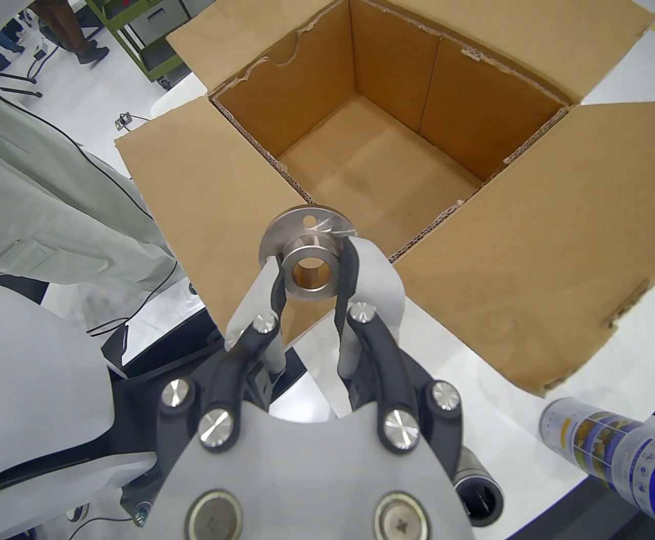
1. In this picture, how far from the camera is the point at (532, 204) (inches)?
6.2 in.
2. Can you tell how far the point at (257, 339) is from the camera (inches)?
3.3 in.
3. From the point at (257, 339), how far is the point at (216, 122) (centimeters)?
27.2 cm.
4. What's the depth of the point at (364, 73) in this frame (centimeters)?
37.9 cm.
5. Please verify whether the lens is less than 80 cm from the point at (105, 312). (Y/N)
N.
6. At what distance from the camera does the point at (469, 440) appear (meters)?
0.274 m.
